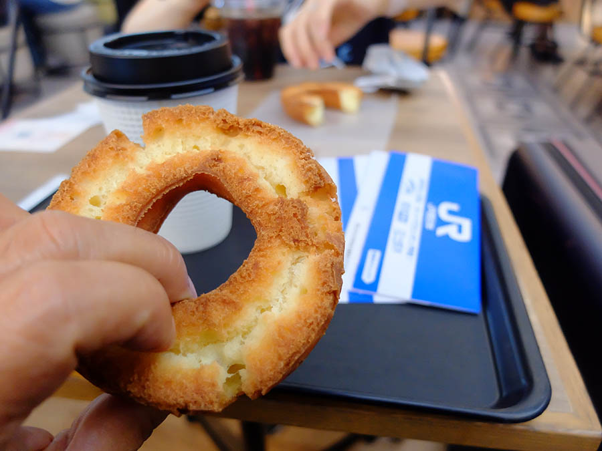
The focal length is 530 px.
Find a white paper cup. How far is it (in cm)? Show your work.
Position in the image: (126, 117)
Endpoints: (120, 37), (217, 243)
Apparent size = √((217 − 120)² + (243 − 37)²) = 228 px
Real size ≈ 11.9 cm
Distance = focal length × real size ÷ apparent size = 530 × 11.9 ÷ 228 = 27.7 cm
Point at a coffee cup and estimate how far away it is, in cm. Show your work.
Position in the image: (168, 84)
Endpoints: (146, 34), (210, 246)
Apparent size = √((210 − 146)² + (246 − 34)²) = 221 px
Real size ≈ 11.0 cm
Distance = focal length × real size ÷ apparent size = 530 × 11.0 ÷ 221 = 26.4 cm
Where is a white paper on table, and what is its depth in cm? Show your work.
Position in the image: (338, 125)
Endpoints: (249, 116), (391, 128)
Apparent size = √((391 − 249)² + (128 − 116)²) = 143 px
Real size ≈ 12.0 cm
Distance = focal length × real size ÷ apparent size = 530 × 12.0 ÷ 143 = 44.5 cm
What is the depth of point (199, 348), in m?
0.190
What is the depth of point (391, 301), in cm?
26.5
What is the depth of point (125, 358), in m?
0.186
